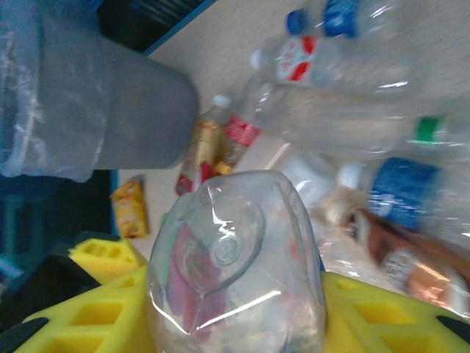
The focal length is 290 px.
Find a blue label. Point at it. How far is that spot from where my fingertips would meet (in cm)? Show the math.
Where the fingertips would meet: pixel (240, 286), depth ≈ 9.3 cm
Blue label: pixel (404, 183), depth ≈ 26.2 cm
Ahead = object depth - fingertip depth = 26.2 - 9.3 = 16.9 cm
Right of the fingertips ≈ 15.3 cm
Down from the fingertips ≈ -3.1 cm
Distance = √(ahead² + right² + down²) = √(16.9² + 15.3² + (-3.1)²) = 23.0 cm
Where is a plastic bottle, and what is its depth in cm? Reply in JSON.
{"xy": [335, 65], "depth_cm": 31.8}
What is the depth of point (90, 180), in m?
0.812
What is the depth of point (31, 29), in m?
0.344
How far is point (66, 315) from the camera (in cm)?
6.4
